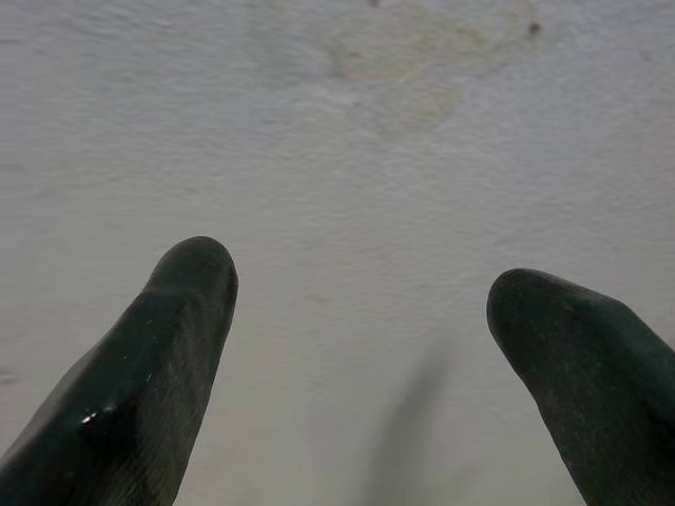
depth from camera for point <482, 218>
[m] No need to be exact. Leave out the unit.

0.21

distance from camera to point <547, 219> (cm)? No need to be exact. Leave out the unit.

22

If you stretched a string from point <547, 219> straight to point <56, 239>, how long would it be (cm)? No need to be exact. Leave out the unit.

23

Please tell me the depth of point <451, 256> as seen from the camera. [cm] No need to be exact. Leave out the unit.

22

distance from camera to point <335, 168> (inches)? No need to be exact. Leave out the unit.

7

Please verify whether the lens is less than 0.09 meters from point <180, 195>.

nope

